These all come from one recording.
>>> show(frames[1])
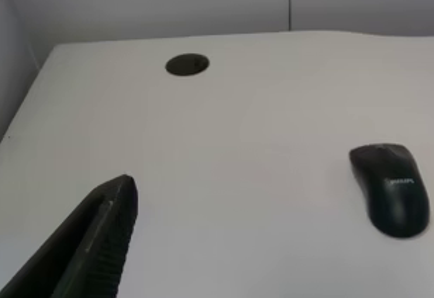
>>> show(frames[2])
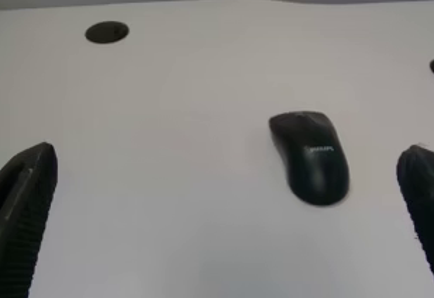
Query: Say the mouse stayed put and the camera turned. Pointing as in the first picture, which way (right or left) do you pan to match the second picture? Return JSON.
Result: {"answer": "right"}
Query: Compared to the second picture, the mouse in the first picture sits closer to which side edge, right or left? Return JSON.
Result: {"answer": "right"}
